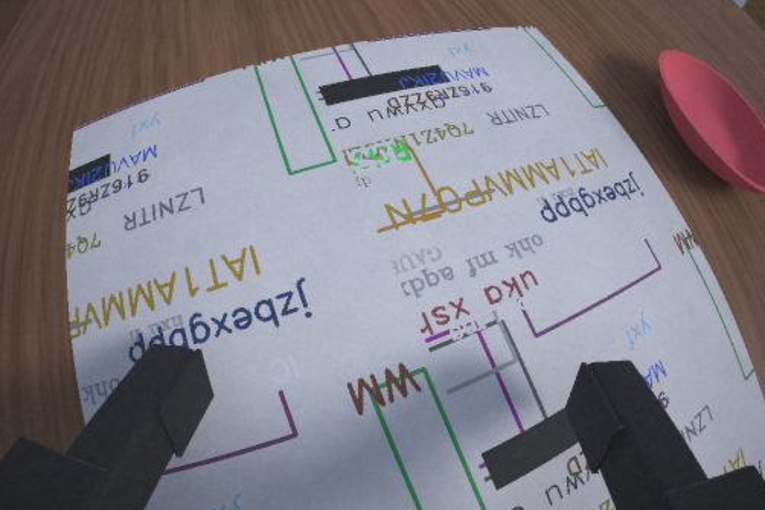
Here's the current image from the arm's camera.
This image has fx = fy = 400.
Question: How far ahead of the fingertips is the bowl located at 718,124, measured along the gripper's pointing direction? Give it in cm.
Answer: 11.1 cm

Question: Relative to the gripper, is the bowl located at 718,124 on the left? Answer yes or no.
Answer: No

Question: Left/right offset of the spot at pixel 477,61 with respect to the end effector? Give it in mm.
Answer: Right by 33 mm

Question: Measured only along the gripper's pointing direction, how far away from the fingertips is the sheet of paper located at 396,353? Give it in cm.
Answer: 1.4 cm

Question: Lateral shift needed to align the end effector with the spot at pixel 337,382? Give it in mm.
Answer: Left by 13 mm

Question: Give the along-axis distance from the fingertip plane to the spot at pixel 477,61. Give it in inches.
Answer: 4.0 in

